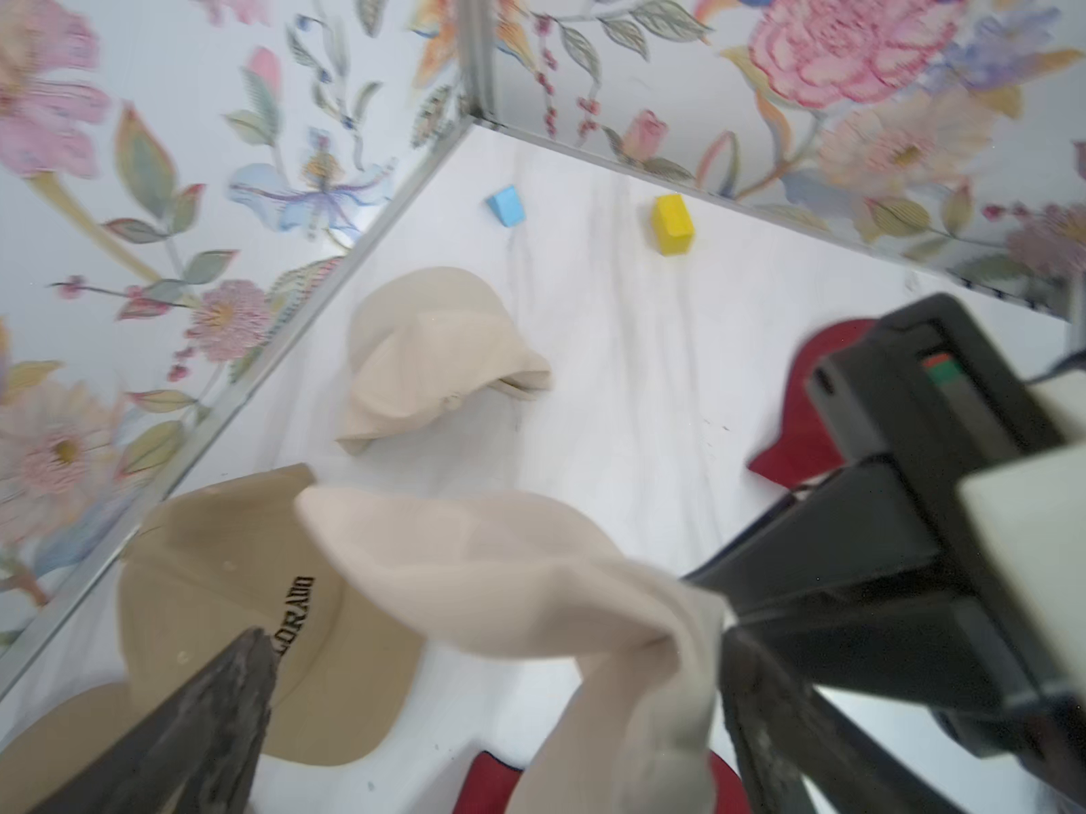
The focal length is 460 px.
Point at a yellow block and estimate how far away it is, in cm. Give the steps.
Position in the image: (672, 224)
Edges: (662, 196), (681, 253)
Apparent size = sqrt((681 - 662)^2 + (253 - 196)^2) = 60 px
Physical size: about 6.5 cm
Distance = focal length * physical size / apparent size = 460 * 6.5 / 60 = 49.8 cm
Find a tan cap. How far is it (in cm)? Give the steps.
Position in the image: (225, 566)
Edges: (164, 503), (340, 763)
Apparent size = sqrt((340 - 164)^2 + (763 - 503)^2) = 314 px
Physical size: about 21.8 cm
Distance = focal length * physical size / apparent size = 460 * 21.8 / 314 = 31.9 cm
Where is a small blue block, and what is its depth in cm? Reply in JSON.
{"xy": [505, 201], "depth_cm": 55.3}
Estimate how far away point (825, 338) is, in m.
0.456
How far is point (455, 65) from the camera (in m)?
0.641
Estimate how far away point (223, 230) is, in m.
0.451
